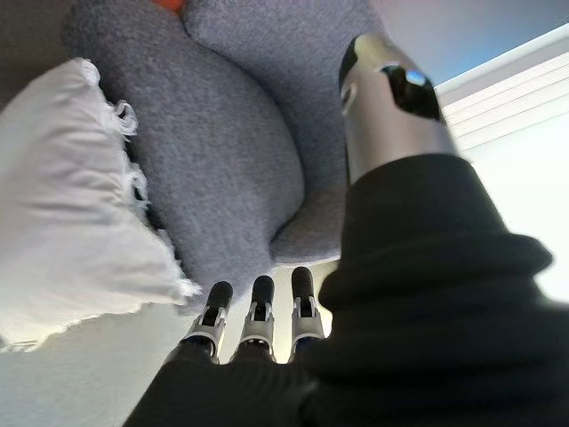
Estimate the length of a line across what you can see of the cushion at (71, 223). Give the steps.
Actual size ~ 34.6 cm
Opposite edges: (30, 83), (99, 314)
Size in pixels = sqrt((99 - 30)**2 + (314 - 83)**2) = 241 px
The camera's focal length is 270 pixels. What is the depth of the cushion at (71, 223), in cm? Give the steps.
Depth = focal length * actual size / size in pixels = 270 * 34.6 / 241 = 38.8 cm
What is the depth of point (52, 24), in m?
0.722
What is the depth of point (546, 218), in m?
1.504
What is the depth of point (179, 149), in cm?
44.2
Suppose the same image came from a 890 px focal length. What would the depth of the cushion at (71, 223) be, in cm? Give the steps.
Depth = focal length * actual size / size in pixels = 890 * 34.6 / 241 = 127.8 cm
